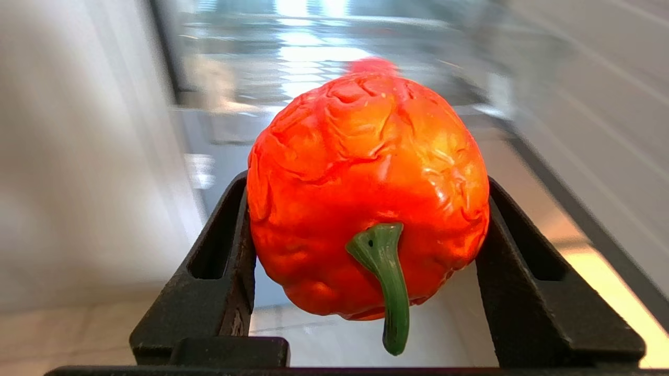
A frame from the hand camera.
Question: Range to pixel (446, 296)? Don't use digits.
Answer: One hundred twenty-four centimetres

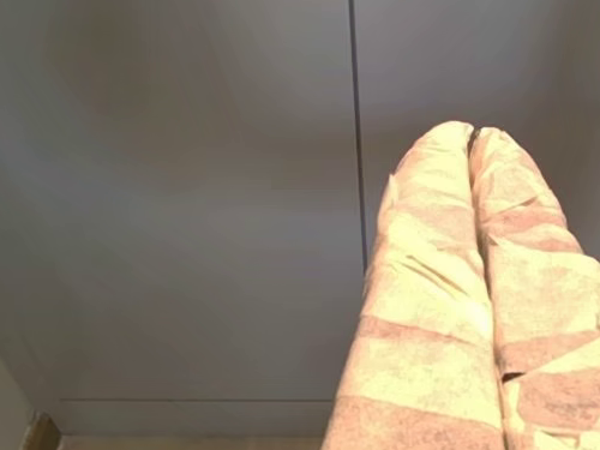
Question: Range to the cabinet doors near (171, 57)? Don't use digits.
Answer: Seventy-four centimetres

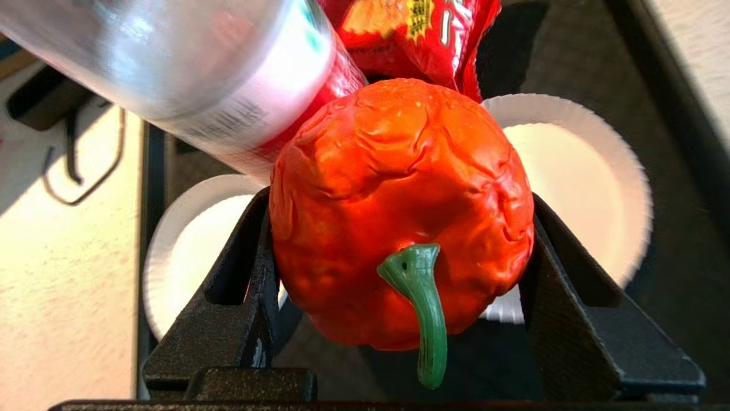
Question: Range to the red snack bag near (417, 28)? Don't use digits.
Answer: Sixteen centimetres

